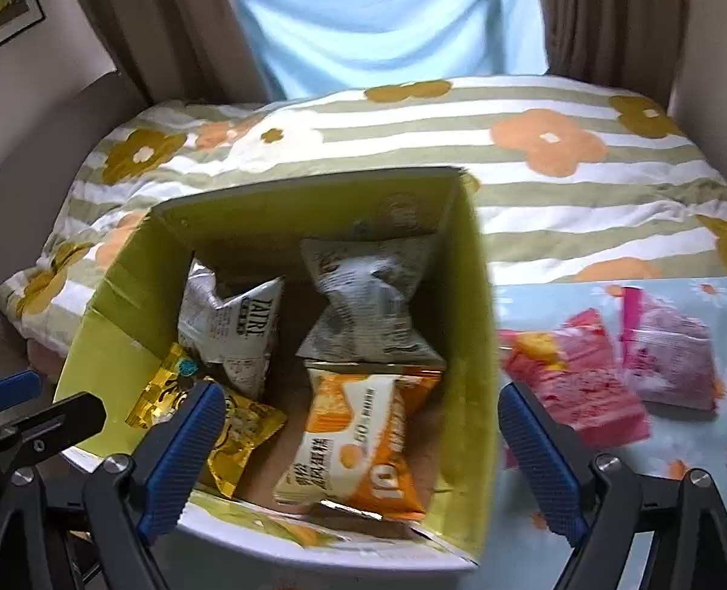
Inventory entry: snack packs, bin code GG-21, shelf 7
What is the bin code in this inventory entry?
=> GG-21
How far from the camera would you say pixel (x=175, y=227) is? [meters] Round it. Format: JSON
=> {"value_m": 0.29}
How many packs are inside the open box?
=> There are four packs inside the box.
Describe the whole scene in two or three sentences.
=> An open box with yellow-green inner sides holds several wrapped snack packs, and more pink packs lie on a light blue flowered surface to its right. Behind it is a striped cover with large flowers, with curtains further back. Dark gripper parts reach in from the bottom corners.
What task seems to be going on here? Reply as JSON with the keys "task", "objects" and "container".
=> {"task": "moving packs into or out of a box", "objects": "wrapped snack packs", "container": "open box"}
